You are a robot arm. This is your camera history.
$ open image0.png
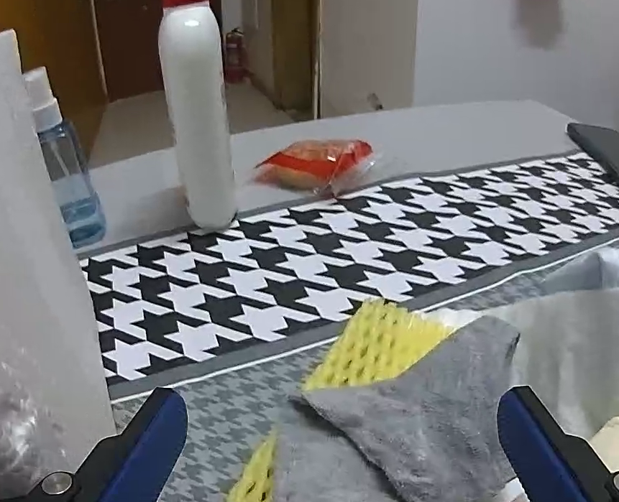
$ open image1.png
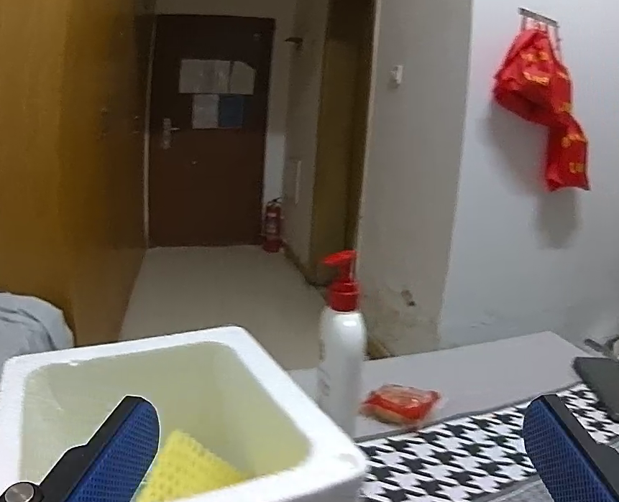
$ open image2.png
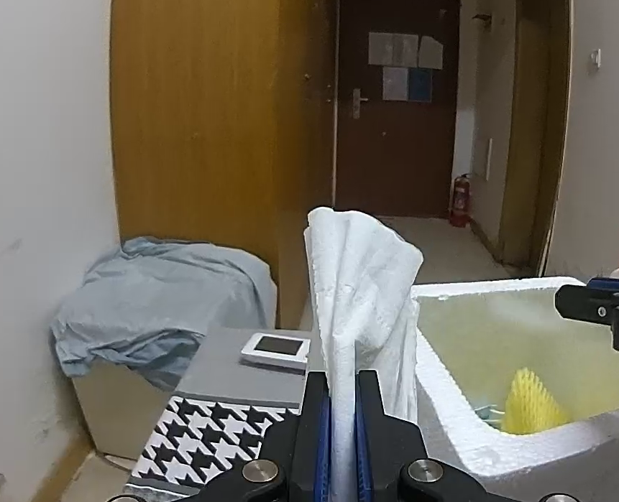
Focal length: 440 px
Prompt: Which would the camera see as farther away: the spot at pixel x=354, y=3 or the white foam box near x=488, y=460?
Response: the spot at pixel x=354, y=3

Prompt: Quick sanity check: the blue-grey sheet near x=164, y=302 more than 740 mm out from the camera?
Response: yep

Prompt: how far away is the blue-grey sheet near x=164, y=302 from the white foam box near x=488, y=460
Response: about 1107 mm

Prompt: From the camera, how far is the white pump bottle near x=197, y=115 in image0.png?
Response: about 248 mm

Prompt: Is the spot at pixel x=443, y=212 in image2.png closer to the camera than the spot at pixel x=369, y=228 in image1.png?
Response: nope

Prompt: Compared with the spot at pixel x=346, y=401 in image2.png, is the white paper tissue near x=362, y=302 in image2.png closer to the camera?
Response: nope

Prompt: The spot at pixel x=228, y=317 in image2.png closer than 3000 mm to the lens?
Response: yep

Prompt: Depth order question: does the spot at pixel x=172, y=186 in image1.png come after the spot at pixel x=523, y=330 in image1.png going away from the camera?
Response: yep

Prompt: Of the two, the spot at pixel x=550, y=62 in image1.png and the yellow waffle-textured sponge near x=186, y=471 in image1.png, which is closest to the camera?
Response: the yellow waffle-textured sponge near x=186, y=471 in image1.png

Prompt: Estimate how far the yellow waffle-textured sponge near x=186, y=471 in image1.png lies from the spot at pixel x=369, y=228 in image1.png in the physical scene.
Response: about 1939 mm

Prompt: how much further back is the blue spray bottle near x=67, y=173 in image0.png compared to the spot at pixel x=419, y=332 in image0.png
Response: about 90 mm

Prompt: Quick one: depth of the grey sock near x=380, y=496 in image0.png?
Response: about 123 mm

